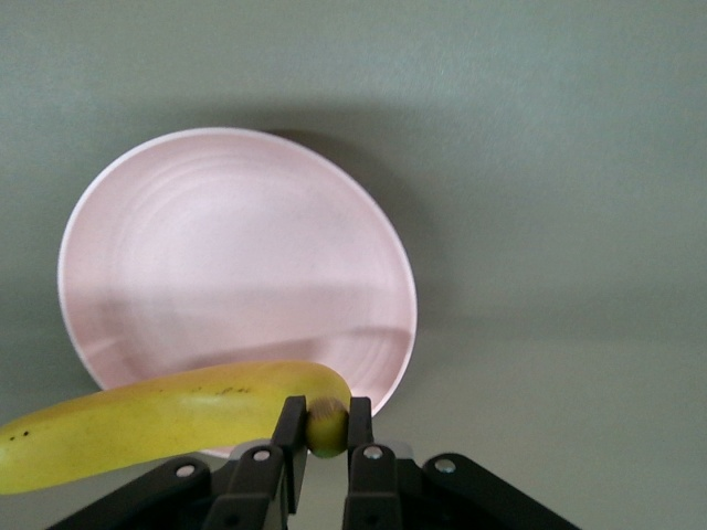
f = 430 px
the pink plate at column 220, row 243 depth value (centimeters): 23.2
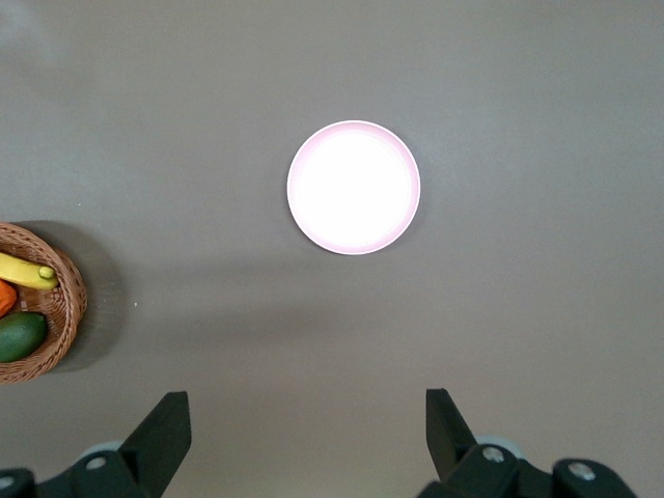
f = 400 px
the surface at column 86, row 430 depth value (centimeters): 66.9
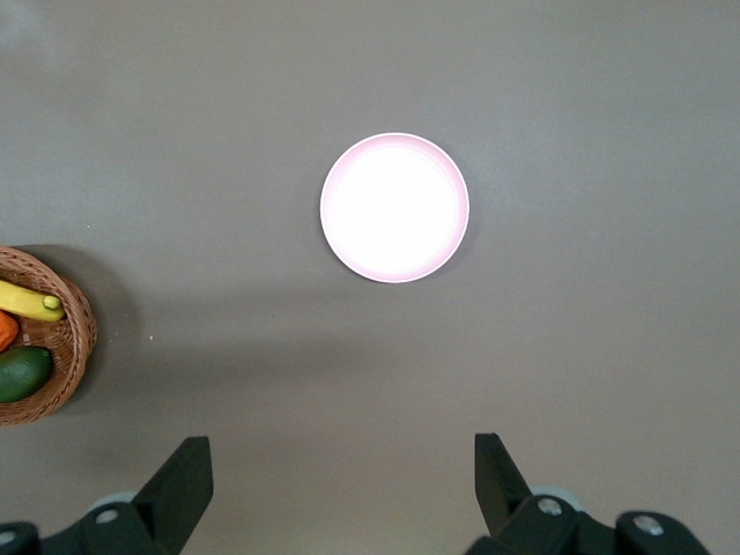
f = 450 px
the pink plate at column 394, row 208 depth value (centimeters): 59.9
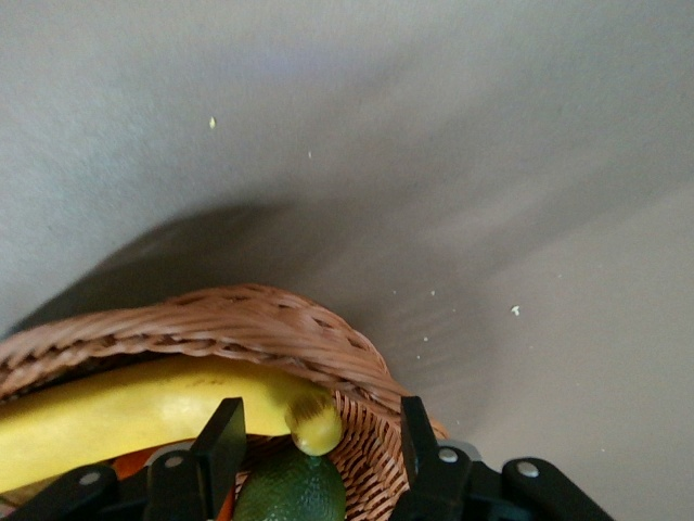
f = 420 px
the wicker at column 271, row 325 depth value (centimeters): 15.8
